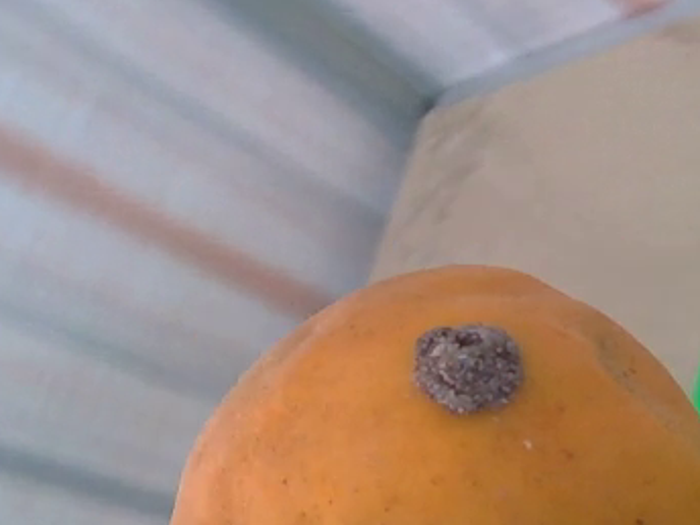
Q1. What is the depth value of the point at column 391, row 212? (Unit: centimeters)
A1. That's 80.9 centimeters.

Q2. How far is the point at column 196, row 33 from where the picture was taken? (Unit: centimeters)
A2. The point at column 196, row 33 sits about 78.2 centimeters away.

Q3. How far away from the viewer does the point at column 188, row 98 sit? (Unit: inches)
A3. Close to 30.4 inches.

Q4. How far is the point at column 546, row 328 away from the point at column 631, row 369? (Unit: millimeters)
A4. That's roughly 10 millimeters.

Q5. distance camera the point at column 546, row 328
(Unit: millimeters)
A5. The depth is 73 millimeters.

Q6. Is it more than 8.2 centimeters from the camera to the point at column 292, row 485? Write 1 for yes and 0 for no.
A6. 0

